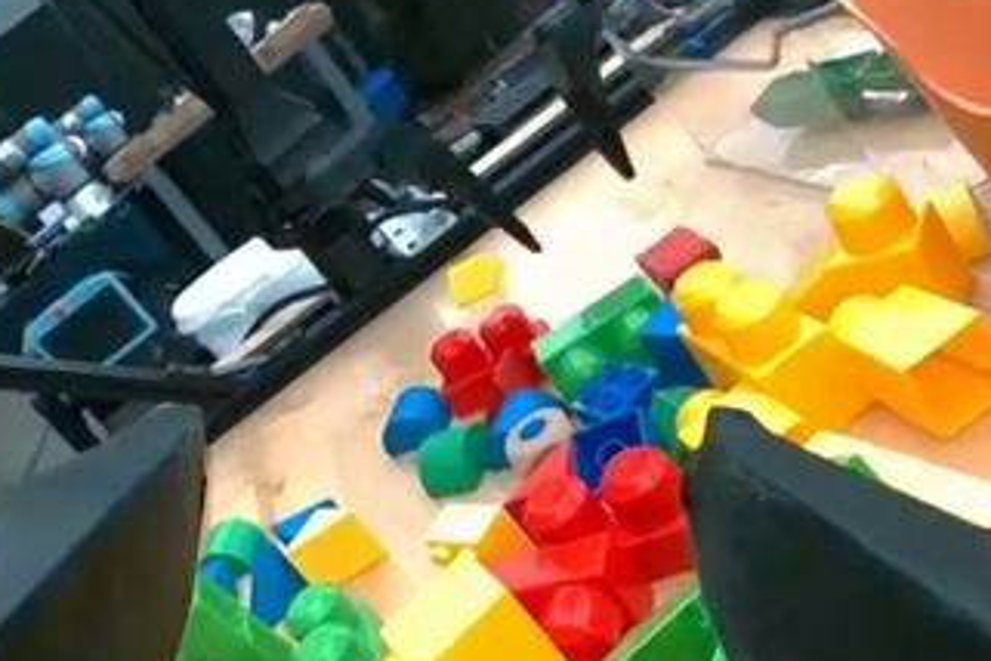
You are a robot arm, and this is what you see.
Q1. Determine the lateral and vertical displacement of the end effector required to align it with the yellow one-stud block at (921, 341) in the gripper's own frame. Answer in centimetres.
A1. right: 16.9 cm, down: 7.7 cm

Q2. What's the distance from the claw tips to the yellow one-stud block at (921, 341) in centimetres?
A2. 26.9 cm

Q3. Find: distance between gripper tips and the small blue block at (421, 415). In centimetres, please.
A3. 44.2 cm

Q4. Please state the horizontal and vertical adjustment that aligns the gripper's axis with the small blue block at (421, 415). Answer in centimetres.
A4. right: 2.1 cm, down: 21.0 cm

